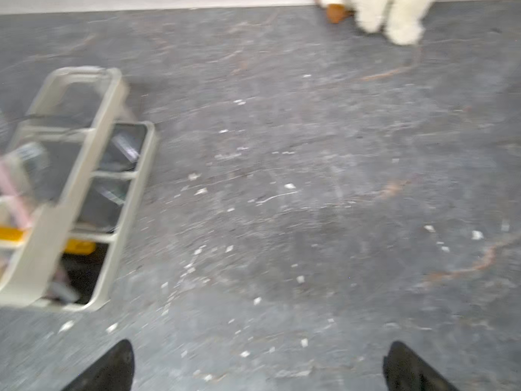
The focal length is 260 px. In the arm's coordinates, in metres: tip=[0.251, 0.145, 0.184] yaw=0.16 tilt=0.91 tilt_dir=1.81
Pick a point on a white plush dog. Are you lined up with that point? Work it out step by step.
White plush dog: at (397, 0)
Going straight down, the gripper lands at: (282, 343)
Error right in the image ≈ 0.165 m
Error up in the image ≈ 0.386 m
Image right, in the arm's axes = (cos(yaw), sin(yaw)) = (cos(0.16), sin(0.16)) = (0.987, 0.159)
Image up, in the arm's axes = (-sin(yaw), cos(yaw)) = (-0.159, 0.987)
Move = error right · image right + error up · image up = 0.165 · (0.987, 0.159) + 0.386 · (-0.159, 0.987) = (0.101, 0.407) m
New position = tip + move = (0.251, 0.145) + (0.101, 0.407) = (0.352, 0.552) m
Distance to move = √(0.101² + 0.407²) = 0.419 m
Lined up (within 0.02 m)? 0.419 ≥ 0.02, so no
